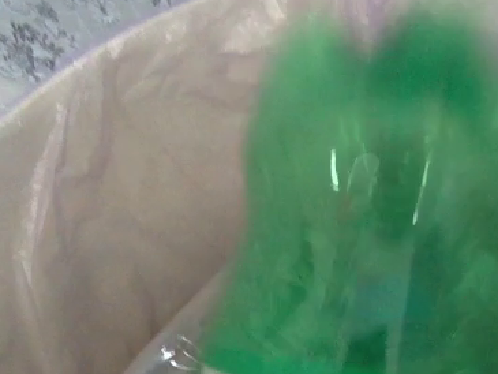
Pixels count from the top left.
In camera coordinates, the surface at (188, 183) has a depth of 0.236 m.
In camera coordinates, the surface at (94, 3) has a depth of 0.293 m.
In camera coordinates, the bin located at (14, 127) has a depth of 0.182 m.
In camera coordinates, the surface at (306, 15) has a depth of 0.192 m.
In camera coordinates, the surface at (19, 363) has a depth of 0.197 m.
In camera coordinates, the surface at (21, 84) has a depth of 0.352 m.
